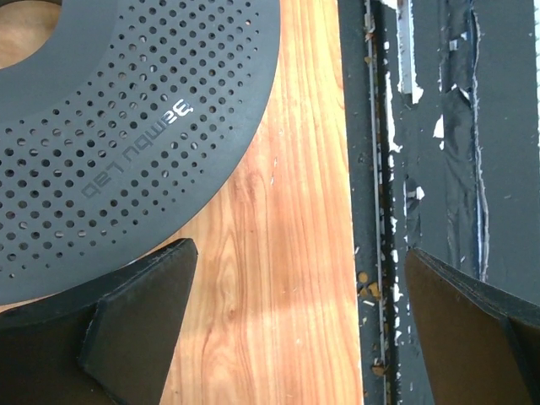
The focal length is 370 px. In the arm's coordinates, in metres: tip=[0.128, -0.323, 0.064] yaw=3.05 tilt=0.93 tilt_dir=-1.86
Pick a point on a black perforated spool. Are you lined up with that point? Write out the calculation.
Black perforated spool: at (94, 137)
Going straight down, the gripper lands at: (274, 242)
Offset right in the picture ≈ -0.074 m
Offset up in the picture ≈ 0.038 m
Picture right, in the arm's axes = (cos(yaw), sin(yaw)) = (cos(3.05), sin(3.05)) = (-0.996, 0.091)
Picture up, in the arm's axes = (-sin(yaw), cos(yaw)) = (-0.091, -0.996)
Move = offset right × picture right + offset up × picture up = -0.074 × (-0.996, 0.091) + 0.038 × (-0.091, -0.996) = (0.070, -0.045) m
Goal = tip + move = (0.128, -0.323) + (0.070, -0.045) = (0.198, -0.368) m
Length of the move = √(0.070² + (-0.045)²) = 0.083 m
Lined up (within 0.02 m)? 0.083 ≥ 0.02, so no
